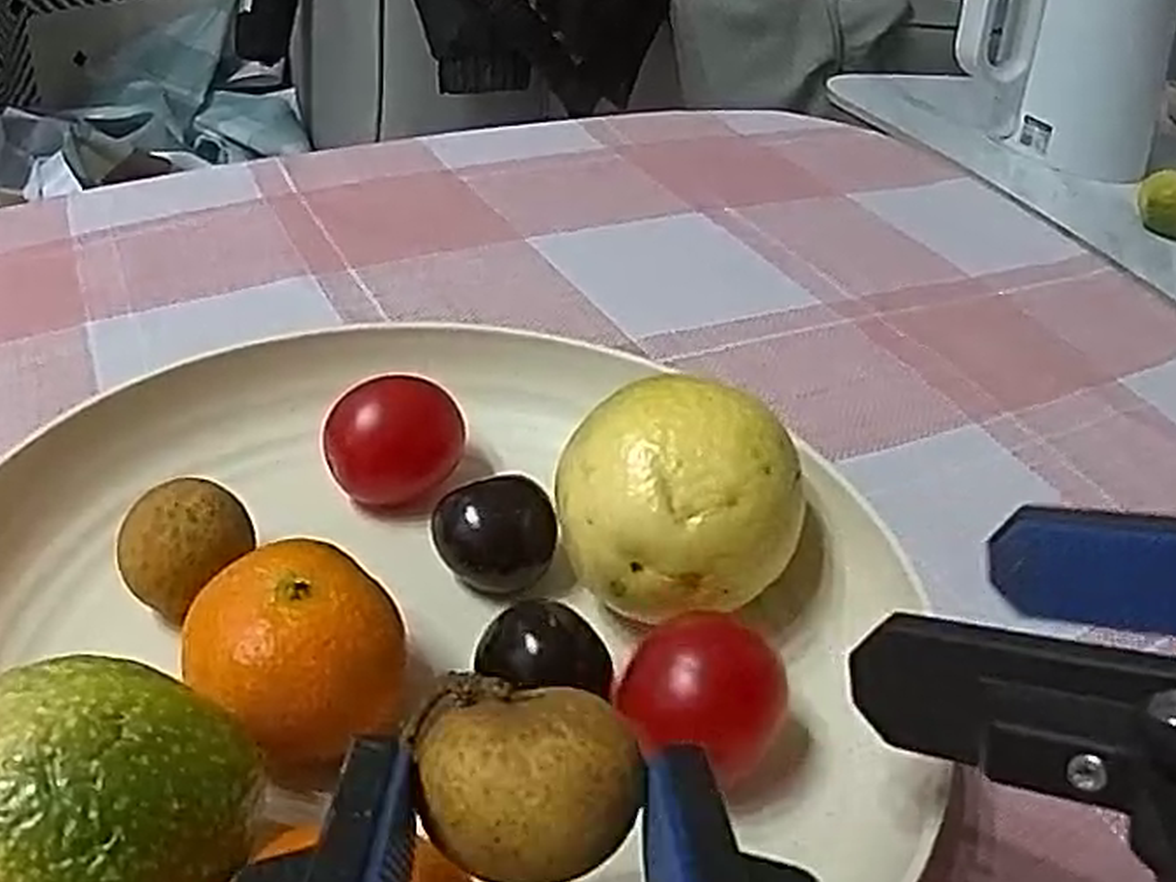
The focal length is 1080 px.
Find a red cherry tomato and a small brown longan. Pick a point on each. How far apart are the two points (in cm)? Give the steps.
Red cherry tomato: at (396, 433), depth ≈ 23.0 cm
Small brown longan: at (182, 527), depth ≈ 19.9 cm
Offset across the image ≈ 4.3 cm
Depth offset = 23.0 − 19.9 = 3.1 cm
Straight-line distance = √(offset across the image² + depth offset²) = √(4.3² + 3.1²) = 5.3 cm
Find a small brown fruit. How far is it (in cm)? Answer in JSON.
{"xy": [532, 781], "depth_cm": 11.5}
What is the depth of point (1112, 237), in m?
0.625
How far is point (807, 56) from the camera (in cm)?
106.4
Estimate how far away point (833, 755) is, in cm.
18.3
